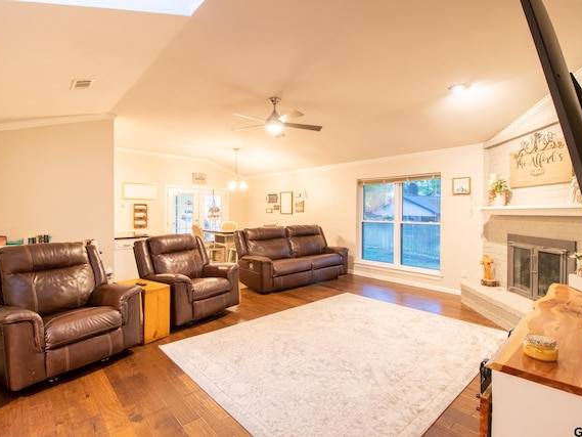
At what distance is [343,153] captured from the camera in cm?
606

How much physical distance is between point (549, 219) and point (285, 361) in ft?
10.8

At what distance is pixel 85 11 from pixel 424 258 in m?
5.60

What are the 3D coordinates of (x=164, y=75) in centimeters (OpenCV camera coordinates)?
(-138, -156, 343)

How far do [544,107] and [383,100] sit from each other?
69.8 inches

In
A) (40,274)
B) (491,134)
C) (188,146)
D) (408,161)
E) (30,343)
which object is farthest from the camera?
(188,146)

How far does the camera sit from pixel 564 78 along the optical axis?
0.97 meters

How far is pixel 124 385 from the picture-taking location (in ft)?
7.99

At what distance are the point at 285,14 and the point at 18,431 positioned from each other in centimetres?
330

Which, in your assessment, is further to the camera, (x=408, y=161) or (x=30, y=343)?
(x=408, y=161)

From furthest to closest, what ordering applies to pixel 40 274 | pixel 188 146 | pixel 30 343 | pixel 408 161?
pixel 188 146, pixel 408 161, pixel 40 274, pixel 30 343

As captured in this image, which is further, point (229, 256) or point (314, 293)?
point (229, 256)

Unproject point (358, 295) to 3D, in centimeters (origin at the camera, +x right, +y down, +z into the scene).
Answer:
(107, 121, 491)

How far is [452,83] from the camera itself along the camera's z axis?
325 cm

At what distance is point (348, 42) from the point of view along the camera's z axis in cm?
268

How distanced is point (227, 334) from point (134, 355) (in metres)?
0.90

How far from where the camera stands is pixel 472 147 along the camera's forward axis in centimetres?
477

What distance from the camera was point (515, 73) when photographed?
2968 millimetres

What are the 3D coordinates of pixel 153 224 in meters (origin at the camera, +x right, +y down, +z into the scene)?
(-3.29, 0.15, 7.57)

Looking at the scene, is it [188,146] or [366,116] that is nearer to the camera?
[366,116]

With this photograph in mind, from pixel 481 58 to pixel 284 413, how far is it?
131 inches

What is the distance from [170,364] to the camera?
9.04 feet

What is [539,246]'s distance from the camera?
11.8 ft
